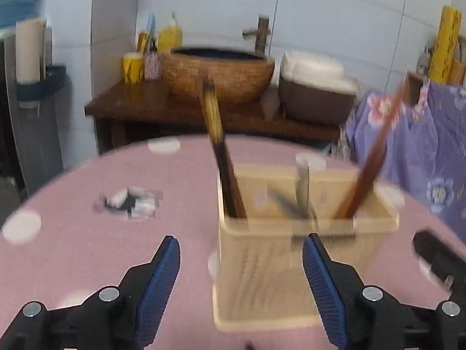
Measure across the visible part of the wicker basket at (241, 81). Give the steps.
Actual size ≈ 33.5 cm
Edge pixels: (162, 74), (270, 81)
Size in the image = √((270 - 162)² + (81 - 74)²) = 108 px
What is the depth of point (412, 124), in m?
0.774
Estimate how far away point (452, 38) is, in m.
0.829
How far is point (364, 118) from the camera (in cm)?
79.6
